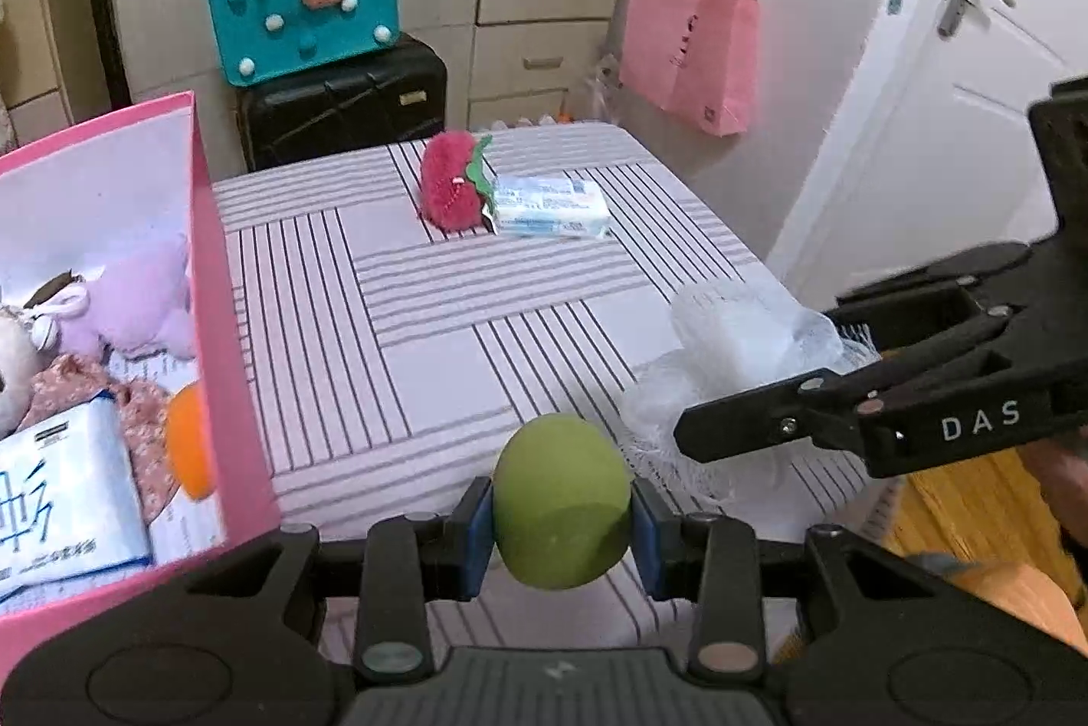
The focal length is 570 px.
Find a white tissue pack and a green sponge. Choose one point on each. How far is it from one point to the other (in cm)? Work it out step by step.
White tissue pack: pixel (531, 205), depth ≈ 37.2 cm
Green sponge: pixel (560, 478), depth ≈ 13.7 cm
Offset across the image ≈ 13.2 cm
Depth offset = 37.2 - 13.7 = 23.5 cm
Straight-line distance = √(offset across the image² + depth offset²) = √(13.2² + 23.5²) = 27.0 cm
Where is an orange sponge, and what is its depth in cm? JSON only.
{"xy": [186, 422], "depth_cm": 21.1}
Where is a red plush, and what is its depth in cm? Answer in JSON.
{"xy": [450, 198], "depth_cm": 35.3}
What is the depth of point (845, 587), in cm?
7.3
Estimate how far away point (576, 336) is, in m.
0.331
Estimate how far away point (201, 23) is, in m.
0.720
